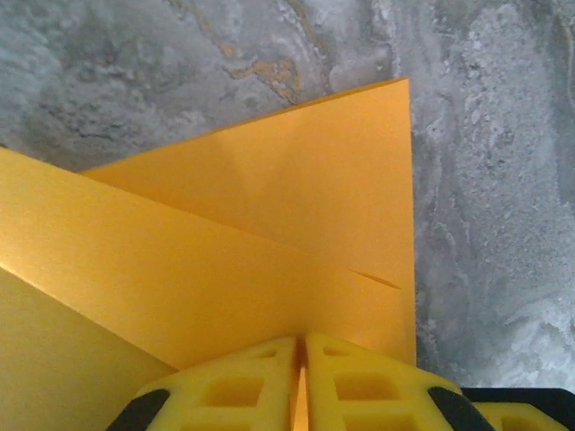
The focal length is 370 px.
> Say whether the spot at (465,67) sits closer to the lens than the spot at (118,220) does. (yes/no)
No.
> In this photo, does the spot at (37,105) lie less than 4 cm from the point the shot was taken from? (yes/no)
No.
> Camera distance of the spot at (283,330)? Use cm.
8.5 cm.
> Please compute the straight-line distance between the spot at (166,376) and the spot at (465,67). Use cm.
10.3 cm.
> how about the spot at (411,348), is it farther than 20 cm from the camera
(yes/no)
No.
